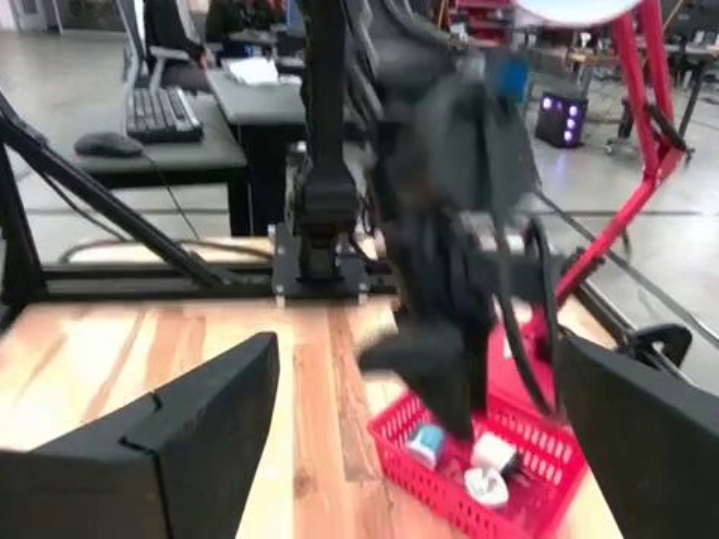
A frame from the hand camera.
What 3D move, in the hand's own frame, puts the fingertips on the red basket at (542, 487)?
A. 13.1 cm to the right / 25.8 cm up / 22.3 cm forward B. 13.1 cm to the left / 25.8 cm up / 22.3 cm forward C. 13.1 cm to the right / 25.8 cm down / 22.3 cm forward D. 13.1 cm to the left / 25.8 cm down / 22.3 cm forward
C. 13.1 cm to the right / 25.8 cm down / 22.3 cm forward
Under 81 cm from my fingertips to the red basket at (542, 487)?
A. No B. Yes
B. Yes
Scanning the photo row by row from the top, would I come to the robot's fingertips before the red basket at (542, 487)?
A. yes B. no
A. yes
